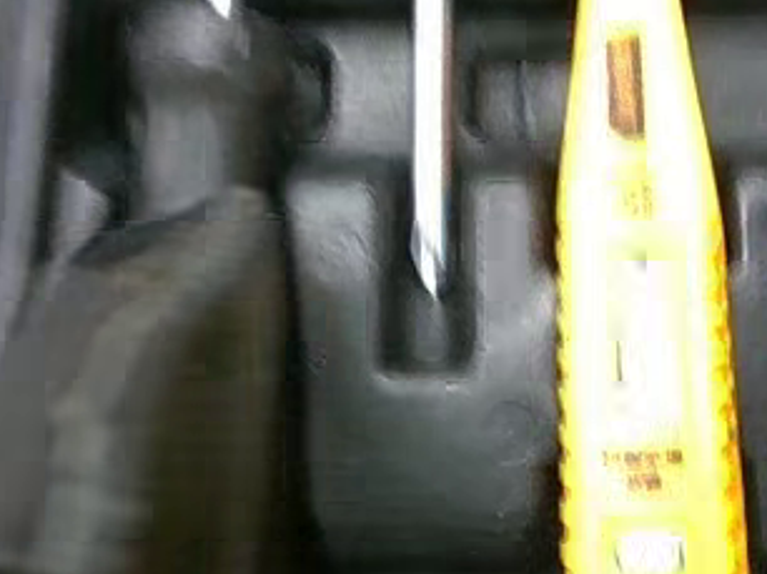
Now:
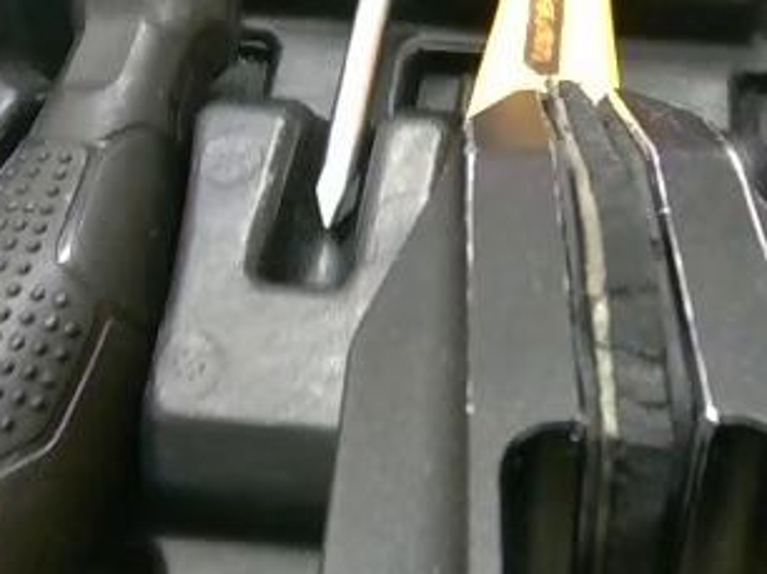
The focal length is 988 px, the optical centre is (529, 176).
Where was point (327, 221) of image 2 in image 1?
[431, 290]
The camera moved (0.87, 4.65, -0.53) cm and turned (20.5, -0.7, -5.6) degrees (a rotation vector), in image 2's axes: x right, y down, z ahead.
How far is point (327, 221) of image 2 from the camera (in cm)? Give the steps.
In image 1: (431, 290)
Lens distortion: small
Without the rotation = (431, 290) rotated by (-20.5, 0.7, 5.6) degrees = (402, 669)
Disparity in y = 669 - 221 = 448 px
Pixels from centre = 669 - 176 = 493 px
Depth = (focal length * move down - pixels from centre * move ahead) / disparity = (988 * 4.65 - 493 * (-0.53)) / 448 = (4594.2 - (-261.29)) / 448 = 4855.49 / 448 = 10.8 cm
